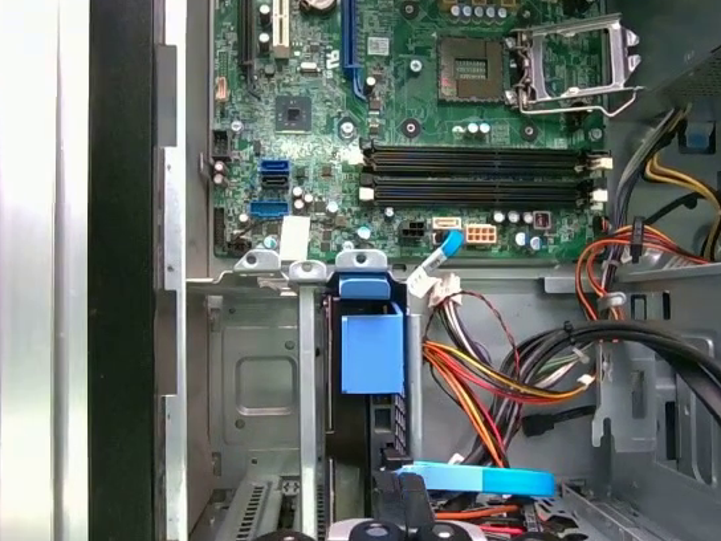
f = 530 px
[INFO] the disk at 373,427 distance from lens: 18 cm.
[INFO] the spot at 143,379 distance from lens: 15 cm.
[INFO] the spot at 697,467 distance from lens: 26 cm.
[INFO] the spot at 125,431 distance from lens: 15 cm.
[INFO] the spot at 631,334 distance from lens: 27 cm.
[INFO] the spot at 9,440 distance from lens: 31 cm.
